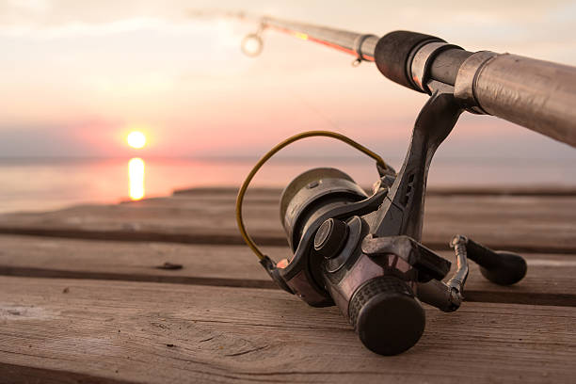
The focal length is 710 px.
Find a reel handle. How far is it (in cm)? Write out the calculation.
Location: (497, 264)
Edges: (466, 248), (523, 276)
Apparent size = √((523 − 466)² + (276 − 248)²) = 64 px
Real size ≈ 3.2 cm
Distance = focal length × real size ÷ apparent size = 710 × 3.2 ÷ 64 = 35.5 cm
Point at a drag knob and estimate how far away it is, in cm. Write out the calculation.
Location: (387, 315)
Edges: (366, 281), (407, 348)
Apparent size = √((407 − 366)² + (348 − 281)²) = 79 px
Real size ≈ 3.2 cm
Distance = focal length × real size ÷ apparent size = 710 × 3.2 ÷ 79 = 28.8 cm
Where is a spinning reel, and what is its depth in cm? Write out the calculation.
Location: (392, 215)
Edges: (329, 305), (485, 51)
Apparent size = √((485 − 329)² + (305 − 51)²) = 298 px
Real size ≈ 12.8 cm
Distance = focal length × real size ÷ apparent size = 710 × 12.8 ÷ 298 = 30.5 cm
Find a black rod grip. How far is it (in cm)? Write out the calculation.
Location: (400, 55)
Edges: (386, 76), (414, 32)
Apparent size = √((414 − 386)² + (76 − 32)²) = 52 px
Real size ≈ 2.8 cm
Distance = focal length × real size ÷ apparent size = 710 × 2.8 ÷ 52 = 38.2 cm
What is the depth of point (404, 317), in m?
0.287
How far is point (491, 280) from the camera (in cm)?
36.9
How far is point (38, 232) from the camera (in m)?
0.523
